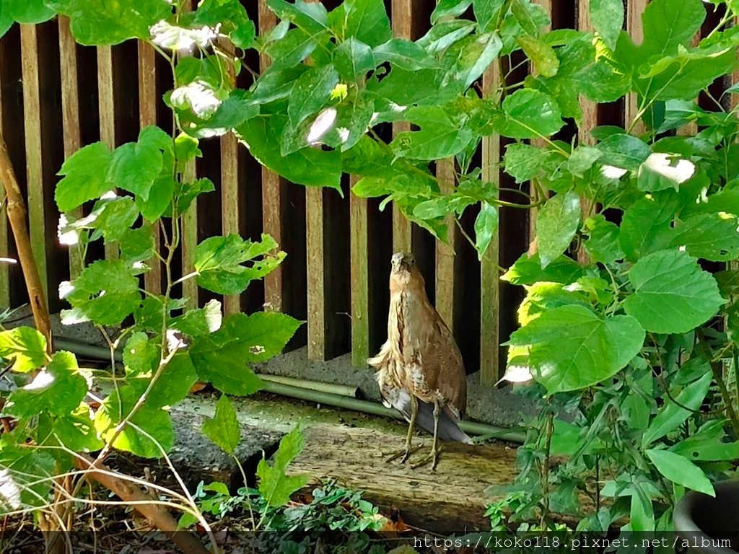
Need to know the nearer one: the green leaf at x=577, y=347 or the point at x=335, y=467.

Going with the green leaf at x=577, y=347.

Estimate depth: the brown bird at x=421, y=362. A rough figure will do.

That's 267 centimeters.

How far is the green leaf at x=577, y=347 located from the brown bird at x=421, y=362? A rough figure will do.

I'd say 117 centimeters.

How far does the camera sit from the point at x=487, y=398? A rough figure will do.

The camera is 285 centimeters from the point at x=487, y=398.

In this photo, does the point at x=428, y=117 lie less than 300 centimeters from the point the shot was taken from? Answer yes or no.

yes

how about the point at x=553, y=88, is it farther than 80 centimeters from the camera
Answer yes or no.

yes

